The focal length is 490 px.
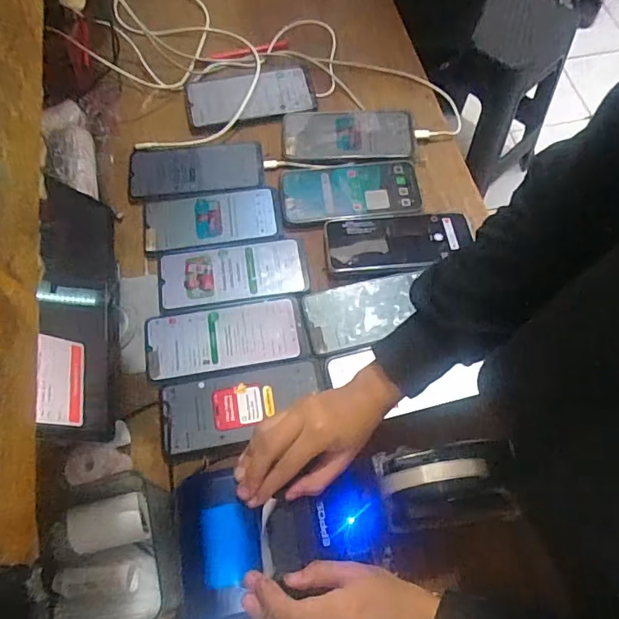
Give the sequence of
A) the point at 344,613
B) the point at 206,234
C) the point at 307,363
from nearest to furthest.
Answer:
the point at 344,613, the point at 307,363, the point at 206,234

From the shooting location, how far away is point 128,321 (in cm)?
54.4

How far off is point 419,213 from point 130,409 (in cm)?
39.2

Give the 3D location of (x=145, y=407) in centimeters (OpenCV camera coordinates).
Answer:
(-16.6, 10.0, 50.2)

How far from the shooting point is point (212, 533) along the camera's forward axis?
38.8 centimetres

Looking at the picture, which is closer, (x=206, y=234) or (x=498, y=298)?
(x=498, y=298)

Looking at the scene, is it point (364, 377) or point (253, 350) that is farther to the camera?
point (253, 350)

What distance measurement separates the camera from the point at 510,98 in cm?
126.9

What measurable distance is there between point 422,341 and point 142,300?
12.48 inches

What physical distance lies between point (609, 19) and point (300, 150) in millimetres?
1878

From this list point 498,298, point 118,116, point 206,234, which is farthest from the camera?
point 118,116

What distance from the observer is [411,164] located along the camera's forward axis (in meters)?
0.625

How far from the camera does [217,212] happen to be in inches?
23.34

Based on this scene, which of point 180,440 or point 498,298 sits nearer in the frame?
point 498,298

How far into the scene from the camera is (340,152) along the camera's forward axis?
63.0cm

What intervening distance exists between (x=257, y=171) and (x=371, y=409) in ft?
1.160

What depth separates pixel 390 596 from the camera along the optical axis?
1.152 feet

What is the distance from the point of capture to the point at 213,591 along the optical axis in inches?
14.50

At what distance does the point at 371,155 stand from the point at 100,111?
1.160 feet

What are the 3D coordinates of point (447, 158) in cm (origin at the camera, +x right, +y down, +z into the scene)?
(17.9, -19.4, 63.3)

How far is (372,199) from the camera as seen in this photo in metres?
0.600

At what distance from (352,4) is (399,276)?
58.2 cm

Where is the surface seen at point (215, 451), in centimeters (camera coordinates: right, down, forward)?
(-9.2, 13.9, 48.2)
